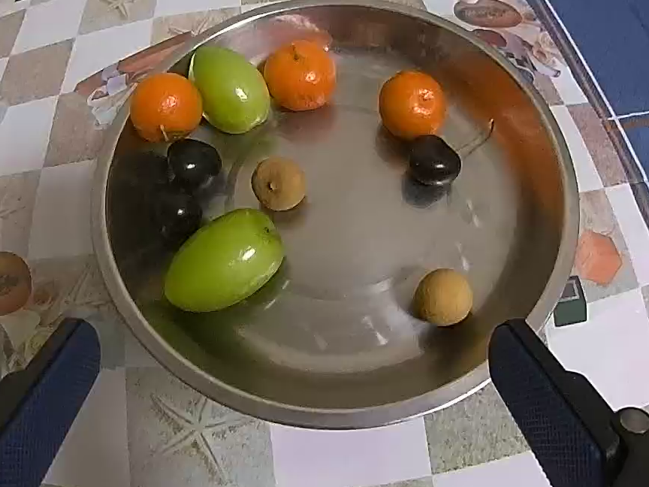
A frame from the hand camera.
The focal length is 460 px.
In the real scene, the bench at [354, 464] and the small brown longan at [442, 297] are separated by 8.2 cm, point to point.
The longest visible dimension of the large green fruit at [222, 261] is 5.7 cm.
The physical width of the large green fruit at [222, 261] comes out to 3.7 cm.
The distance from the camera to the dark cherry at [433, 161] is 22.0 cm.
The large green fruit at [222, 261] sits 19.1 cm from the camera.
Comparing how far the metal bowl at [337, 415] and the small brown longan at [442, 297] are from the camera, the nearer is the metal bowl.
